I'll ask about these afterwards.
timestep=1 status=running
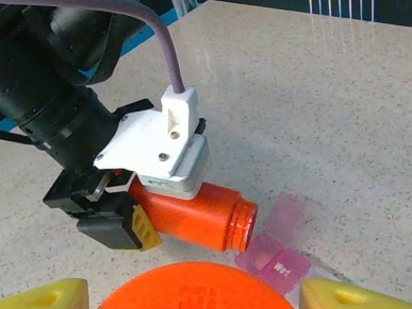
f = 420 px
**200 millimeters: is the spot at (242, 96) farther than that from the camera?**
Yes.

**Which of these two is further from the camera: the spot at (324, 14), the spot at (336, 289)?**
The spot at (324, 14).

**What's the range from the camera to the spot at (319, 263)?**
363 millimeters.

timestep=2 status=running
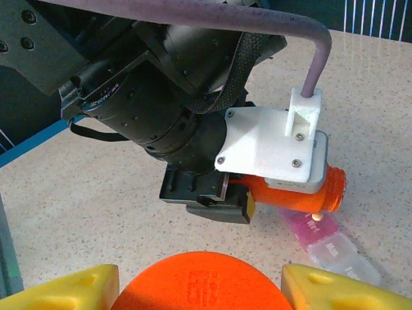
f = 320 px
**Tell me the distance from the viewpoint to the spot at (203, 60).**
177 millimeters.

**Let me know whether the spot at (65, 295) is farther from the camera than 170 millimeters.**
No.

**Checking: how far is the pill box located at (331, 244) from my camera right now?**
308 millimeters.

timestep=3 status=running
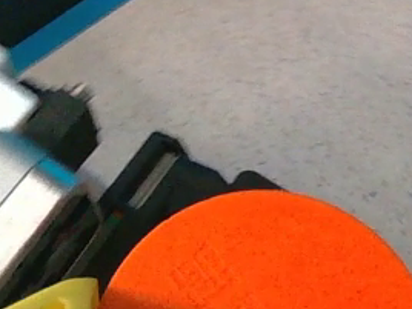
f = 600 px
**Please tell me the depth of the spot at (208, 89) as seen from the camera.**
558 millimeters.

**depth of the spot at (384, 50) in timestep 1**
569 millimeters.

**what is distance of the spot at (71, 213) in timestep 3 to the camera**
134 millimeters.

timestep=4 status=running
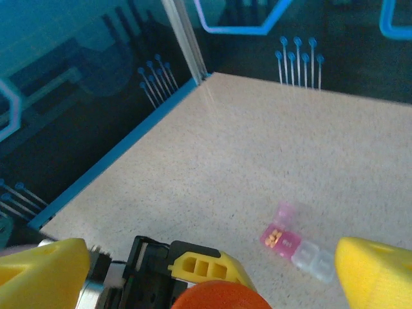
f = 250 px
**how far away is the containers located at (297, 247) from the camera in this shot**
386 millimeters.

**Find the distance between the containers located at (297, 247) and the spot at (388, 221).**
150 millimeters.

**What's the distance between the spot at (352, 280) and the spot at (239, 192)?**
432 millimeters.

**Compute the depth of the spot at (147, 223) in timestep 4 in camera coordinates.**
532 millimeters.

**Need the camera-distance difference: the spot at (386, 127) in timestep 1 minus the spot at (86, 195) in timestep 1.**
167 millimeters.

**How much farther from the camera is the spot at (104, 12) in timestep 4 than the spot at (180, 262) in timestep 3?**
552 millimeters.

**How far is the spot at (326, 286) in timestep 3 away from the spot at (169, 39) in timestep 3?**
564 millimeters.

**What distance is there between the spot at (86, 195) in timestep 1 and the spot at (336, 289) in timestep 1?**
238 millimeters.

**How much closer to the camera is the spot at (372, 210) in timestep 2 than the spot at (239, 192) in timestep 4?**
167 millimeters.

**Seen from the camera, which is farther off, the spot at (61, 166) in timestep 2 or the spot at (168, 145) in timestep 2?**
The spot at (61, 166) in timestep 2.

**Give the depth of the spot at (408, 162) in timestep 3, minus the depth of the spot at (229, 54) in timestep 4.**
-334 millimeters.

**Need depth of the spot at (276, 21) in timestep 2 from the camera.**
116 millimeters.

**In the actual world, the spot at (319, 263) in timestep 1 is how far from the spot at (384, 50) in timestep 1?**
345 millimeters.

